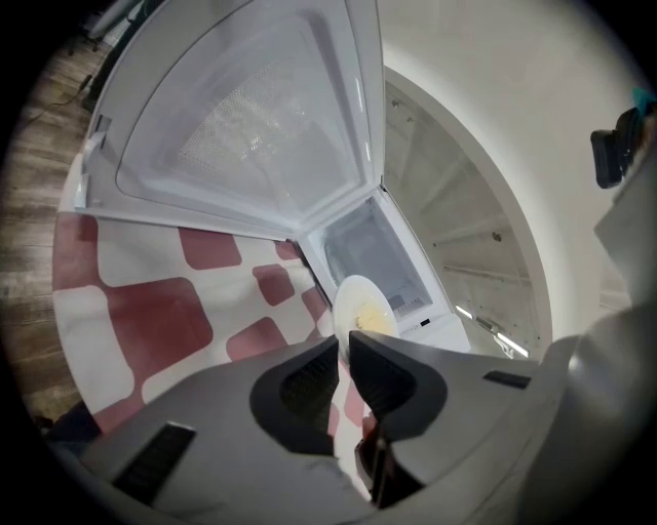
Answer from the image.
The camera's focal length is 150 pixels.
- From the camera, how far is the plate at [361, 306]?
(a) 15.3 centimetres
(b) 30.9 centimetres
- a
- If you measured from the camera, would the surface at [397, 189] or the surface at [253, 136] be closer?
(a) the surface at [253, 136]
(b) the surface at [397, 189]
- a
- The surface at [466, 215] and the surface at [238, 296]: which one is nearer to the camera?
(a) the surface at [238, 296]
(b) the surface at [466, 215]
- a
